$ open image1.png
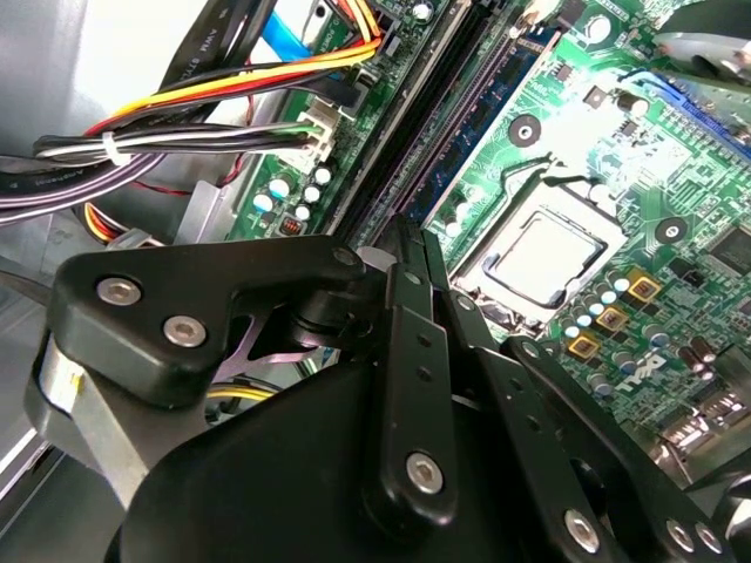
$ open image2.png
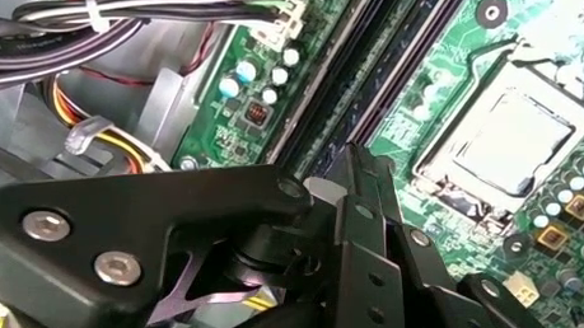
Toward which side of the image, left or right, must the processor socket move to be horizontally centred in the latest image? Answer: left
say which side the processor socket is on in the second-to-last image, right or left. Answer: right
